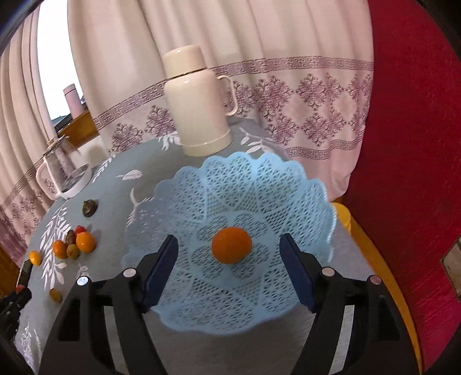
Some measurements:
**If the small orange located at 231,244 were pushed straight toward the yellow stool located at 343,214, which way would it move from the camera's view, right or left?**
right

**When the small orange located at 231,244 is spotted after the yellow stool located at 343,214 during a straight side-to-side glance across the photo, toward which side, right or left, is the glance moving?**
left

**By the rule that equal-sized things look smaller with distance, which of two equal-sized objects at these positions would seem smallest, the small orange located at 231,244 or the yellow stool located at 343,214?**
the yellow stool

**Using a heat-style depth colormap where near is light and far is dark, would the small orange located at 231,244 or the yellow stool located at 343,214 be the darker patch? Answer the yellow stool located at 343,214 or the small orange located at 231,244.**
the yellow stool

